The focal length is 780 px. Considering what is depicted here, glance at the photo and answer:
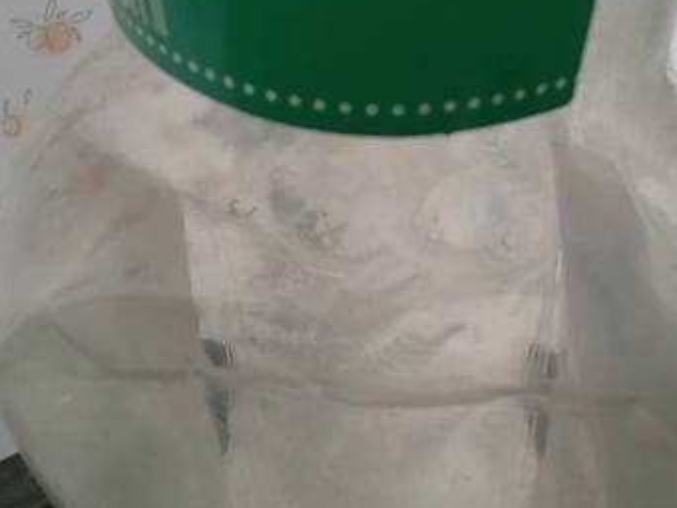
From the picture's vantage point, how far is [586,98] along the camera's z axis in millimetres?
288

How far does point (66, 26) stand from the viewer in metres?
0.34

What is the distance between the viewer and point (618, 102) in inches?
11.40

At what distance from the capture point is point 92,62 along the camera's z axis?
1.073 ft

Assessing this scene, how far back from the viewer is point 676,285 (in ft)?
0.91

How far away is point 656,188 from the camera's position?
0.927ft

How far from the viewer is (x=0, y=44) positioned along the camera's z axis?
0.34 metres
